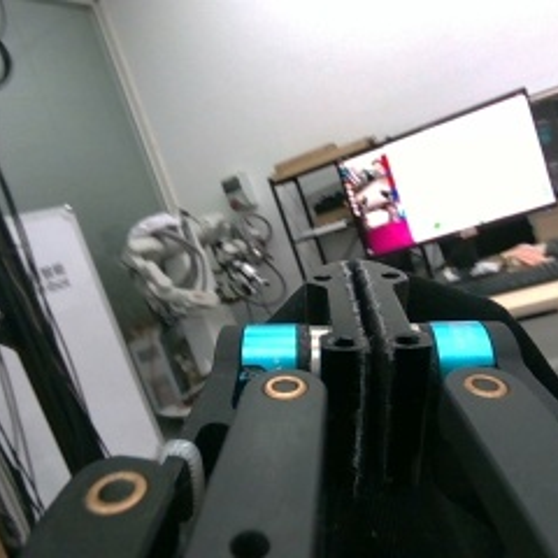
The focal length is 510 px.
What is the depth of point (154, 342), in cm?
302.8
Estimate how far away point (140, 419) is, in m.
2.372
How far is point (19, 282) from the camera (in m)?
1.396
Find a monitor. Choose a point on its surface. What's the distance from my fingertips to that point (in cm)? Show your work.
Where the fingertips would meet: at (340, 307), depth ≈ 11.2 cm
Monitor: at (454, 177), depth ≈ 159.5 cm
Ahead = object depth - fingertip depth = 159.5 - 11.2 = 148.3 cm
Right of the fingertips ≈ 47.7 cm
Down from the fingertips ≈ -32.3 cm
Total distance = √(ahead² + right² + down²) = √(148.3² + 47.7² + (-32.3)²) = 159.1 cm
